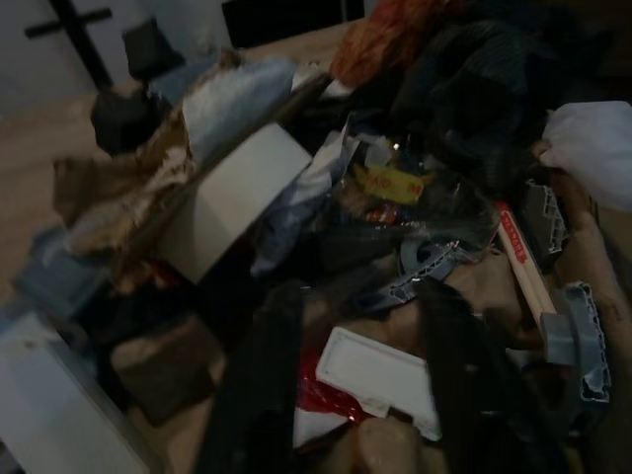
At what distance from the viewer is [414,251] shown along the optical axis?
204 millimetres

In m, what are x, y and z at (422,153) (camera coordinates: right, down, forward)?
(0.057, -0.046, 0.226)

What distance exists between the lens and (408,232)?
20.9 cm

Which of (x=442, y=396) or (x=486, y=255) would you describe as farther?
(x=486, y=255)

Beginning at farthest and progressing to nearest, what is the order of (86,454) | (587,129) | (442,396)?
(587,129), (86,454), (442,396)

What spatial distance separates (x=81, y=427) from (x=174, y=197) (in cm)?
9.5

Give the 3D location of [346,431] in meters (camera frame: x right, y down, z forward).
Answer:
(0.010, 0.077, 0.159)

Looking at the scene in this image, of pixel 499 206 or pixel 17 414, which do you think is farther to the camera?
pixel 499 206

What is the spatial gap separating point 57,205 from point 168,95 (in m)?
0.068

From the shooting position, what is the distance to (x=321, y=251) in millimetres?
197

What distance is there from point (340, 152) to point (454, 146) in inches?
3.09

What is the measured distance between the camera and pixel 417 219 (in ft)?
0.702

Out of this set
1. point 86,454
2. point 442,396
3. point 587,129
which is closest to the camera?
point 442,396

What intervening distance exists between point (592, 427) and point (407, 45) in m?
0.211

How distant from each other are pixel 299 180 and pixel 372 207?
0.225 feet

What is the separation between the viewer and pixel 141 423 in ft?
0.575

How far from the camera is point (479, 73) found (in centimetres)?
19.2

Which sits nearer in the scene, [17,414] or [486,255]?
[17,414]

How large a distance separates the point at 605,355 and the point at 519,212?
0.083 metres

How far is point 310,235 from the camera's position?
193mm

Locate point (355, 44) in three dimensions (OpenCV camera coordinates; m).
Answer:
(0.023, -0.121, 0.254)

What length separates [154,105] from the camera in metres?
0.192

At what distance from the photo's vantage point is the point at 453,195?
21.9 cm
